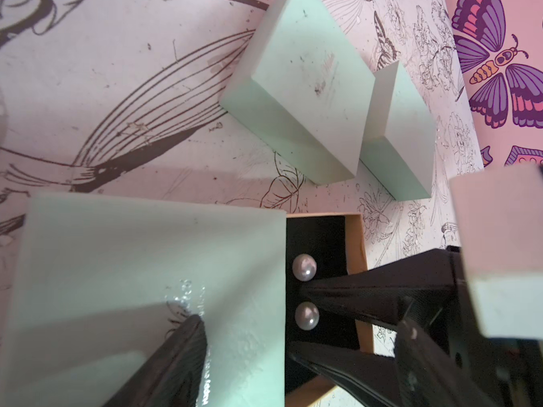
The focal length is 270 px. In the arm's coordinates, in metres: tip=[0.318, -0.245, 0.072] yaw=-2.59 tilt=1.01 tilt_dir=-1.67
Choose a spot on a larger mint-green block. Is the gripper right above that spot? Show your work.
Larger mint-green block: pixel (301, 80)
Spot straight below the gripper: (257, 320)
Offset right in the picture: about 0.022 m
Offset up in the picture: about 0.116 m
Picture right, in the arm's axes = (cos(yaw), sin(yaw)) = (cos(-2.59), sin(-2.59)) = (-0.852, -0.524)
Picture up, in the arm's axes = (-sin(yaw), cos(yaw)) = (0.524, -0.852)
Move = offset right * picture right + offset up * picture up = 0.022 * (-0.852, -0.524) + 0.116 * (0.524, -0.852) = (0.042, -0.110) m
Target = tip + move = (0.318, -0.245) + (0.042, -0.110) = (0.360, -0.355) m
Distance to move = sqrt(0.042^2 + (-0.110)^2) = 0.118 m
Lined up (within 0.02 m)? 0.118 >= 0.02, so no
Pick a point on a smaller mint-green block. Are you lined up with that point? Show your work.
Smaller mint-green block: pixel (400, 131)
Spot straight below the gripper: (257, 320)
Offset right in the picture: about 0.140 m
Offset up in the picture: about 0.124 m
Picture right, in the arm's axes = (cos(yaw), sin(yaw)) = (cos(-2.59), sin(-2.59)) = (-0.852, -0.524)
Picture up, in the arm's axes = (-sin(yaw), cos(yaw)) = (0.524, -0.852)
Move = offset right * picture right + offset up * picture up = 0.140 * (-0.852, -0.524) + 0.124 * (0.524, -0.852) = (-0.054, -0.179) m
Target = tip + move = (0.318, -0.245) + (-0.054, -0.179) = (0.264, -0.424) m
Distance to move = sqrt((-0.054)^2 + (-0.179)^2) = 0.187 m
Lined up (within 0.02 m)? 0.187 >= 0.02, so no
